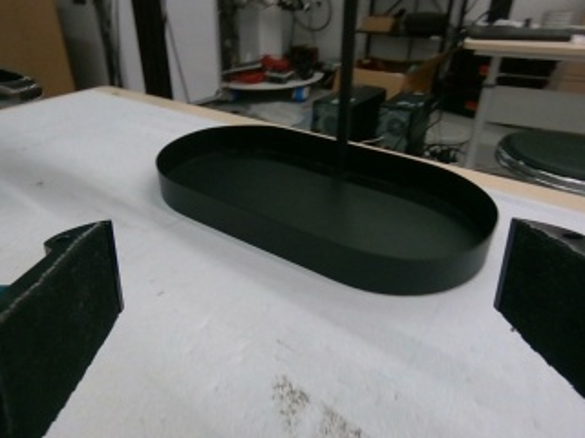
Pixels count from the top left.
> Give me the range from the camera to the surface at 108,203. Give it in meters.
Roughly 0.346m from the viewpoint.
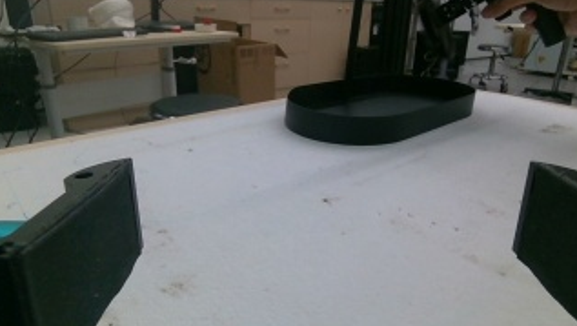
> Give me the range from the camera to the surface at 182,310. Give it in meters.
Roughly 0.180m from the viewpoint.
